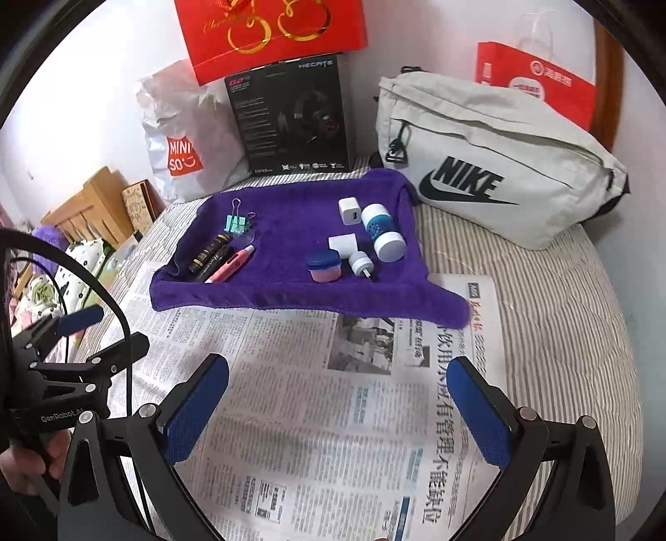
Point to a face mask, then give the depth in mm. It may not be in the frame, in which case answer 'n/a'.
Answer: n/a
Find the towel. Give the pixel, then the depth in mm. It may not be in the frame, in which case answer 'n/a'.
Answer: (291,291), 253 mm
